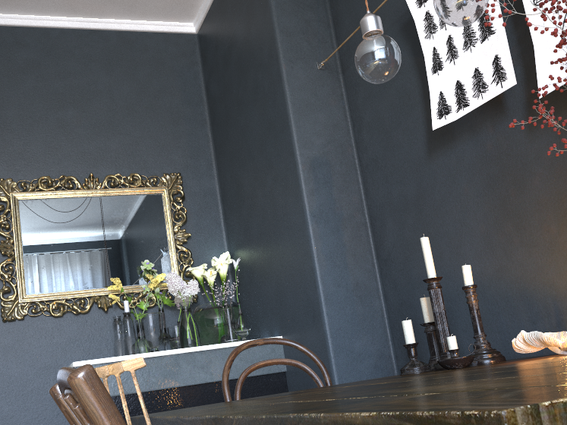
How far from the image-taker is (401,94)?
2778 millimetres

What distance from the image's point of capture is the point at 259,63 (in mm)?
3345

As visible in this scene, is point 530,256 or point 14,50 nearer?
point 530,256

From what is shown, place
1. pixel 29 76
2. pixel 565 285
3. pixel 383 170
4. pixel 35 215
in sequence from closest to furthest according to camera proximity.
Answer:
pixel 565 285
pixel 383 170
pixel 35 215
pixel 29 76

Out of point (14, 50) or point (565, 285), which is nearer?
point (565, 285)

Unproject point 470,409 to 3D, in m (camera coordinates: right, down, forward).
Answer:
(0.14, 0.15, 0.51)

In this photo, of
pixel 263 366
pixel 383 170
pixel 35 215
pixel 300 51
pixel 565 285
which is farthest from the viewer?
pixel 35 215

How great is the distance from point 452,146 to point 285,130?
875 mm

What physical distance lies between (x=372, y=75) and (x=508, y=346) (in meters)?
1.13

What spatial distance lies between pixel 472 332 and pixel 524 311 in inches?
11.0

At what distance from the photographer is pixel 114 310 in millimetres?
3590

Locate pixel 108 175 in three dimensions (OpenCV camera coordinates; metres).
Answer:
(-0.98, -0.21, 3.76)

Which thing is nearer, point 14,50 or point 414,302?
point 414,302

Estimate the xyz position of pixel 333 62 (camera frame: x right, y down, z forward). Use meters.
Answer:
(0.23, -0.70, 3.22)

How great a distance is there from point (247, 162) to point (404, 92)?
107cm

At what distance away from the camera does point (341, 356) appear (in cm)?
281

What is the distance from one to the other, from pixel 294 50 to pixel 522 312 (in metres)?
1.61

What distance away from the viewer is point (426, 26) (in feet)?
8.01

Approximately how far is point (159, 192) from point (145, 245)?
326mm

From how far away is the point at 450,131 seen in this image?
2500 mm

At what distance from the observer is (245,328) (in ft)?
11.2

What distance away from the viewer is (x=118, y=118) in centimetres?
392

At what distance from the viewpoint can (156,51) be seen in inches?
163
